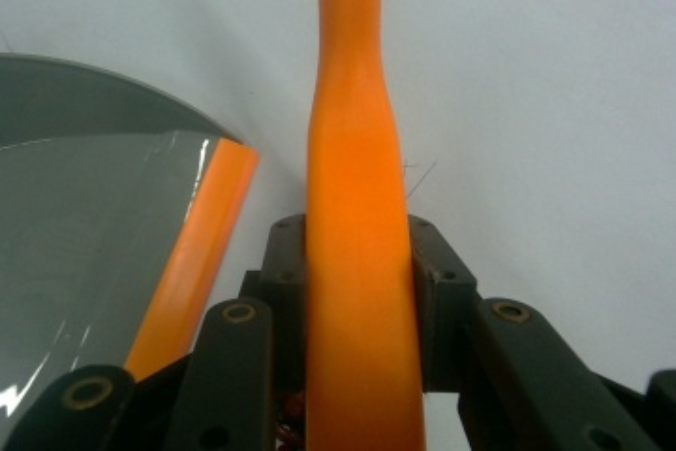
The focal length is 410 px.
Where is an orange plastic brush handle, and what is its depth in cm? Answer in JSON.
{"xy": [365, 373], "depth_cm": 7.6}
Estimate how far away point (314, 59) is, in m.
0.19
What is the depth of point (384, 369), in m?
0.08
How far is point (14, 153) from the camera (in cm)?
16.9
